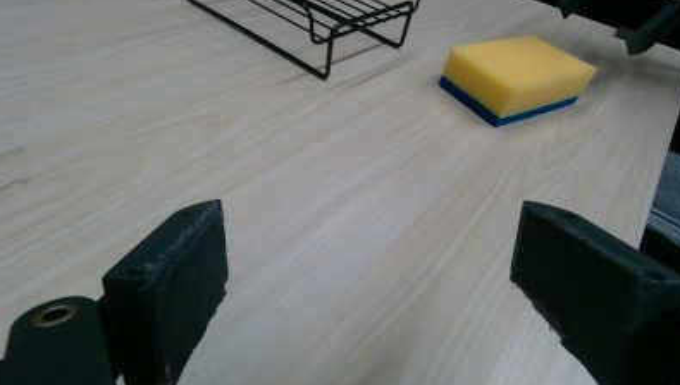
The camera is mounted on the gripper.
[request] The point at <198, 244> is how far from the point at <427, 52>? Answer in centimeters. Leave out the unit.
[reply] 34.4
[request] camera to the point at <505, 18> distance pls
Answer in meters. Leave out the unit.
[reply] 0.468
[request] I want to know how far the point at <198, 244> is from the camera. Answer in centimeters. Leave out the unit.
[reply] 8.1
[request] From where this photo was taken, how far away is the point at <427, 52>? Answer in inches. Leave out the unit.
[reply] 14.5
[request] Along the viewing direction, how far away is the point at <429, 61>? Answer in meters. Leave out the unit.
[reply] 0.357
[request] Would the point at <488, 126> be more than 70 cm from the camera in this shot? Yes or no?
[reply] no
